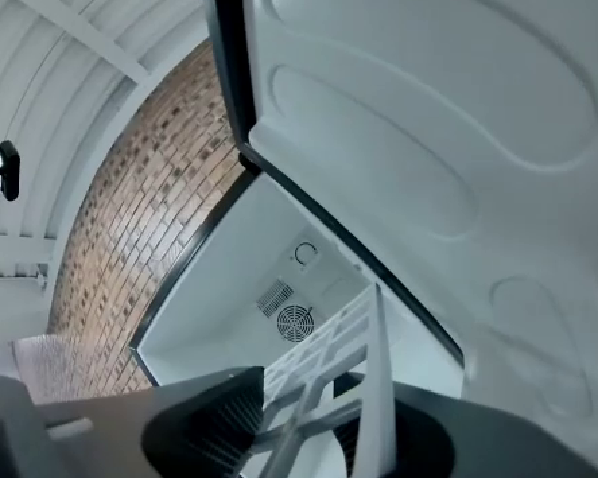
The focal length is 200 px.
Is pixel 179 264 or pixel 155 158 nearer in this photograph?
pixel 179 264

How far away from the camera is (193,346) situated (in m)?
0.364

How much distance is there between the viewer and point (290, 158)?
0.146m

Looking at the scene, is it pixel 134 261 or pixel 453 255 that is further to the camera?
pixel 134 261

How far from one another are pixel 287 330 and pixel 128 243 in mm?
845

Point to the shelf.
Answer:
(333, 366)

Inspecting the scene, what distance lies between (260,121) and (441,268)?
0.164m

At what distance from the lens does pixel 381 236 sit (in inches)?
4.71

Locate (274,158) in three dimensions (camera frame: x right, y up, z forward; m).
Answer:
(-0.018, 0.060, 0.148)

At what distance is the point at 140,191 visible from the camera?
78.7 centimetres

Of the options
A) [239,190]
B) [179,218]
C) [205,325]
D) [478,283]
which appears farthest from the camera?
[179,218]

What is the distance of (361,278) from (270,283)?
0.198 meters

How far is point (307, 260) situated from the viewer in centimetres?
42.4

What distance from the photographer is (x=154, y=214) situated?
744mm

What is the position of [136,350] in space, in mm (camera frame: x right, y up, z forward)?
(-295, -188, 271)

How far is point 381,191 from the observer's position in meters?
0.110

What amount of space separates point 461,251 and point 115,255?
1.185 meters

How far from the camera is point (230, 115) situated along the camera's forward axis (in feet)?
0.524
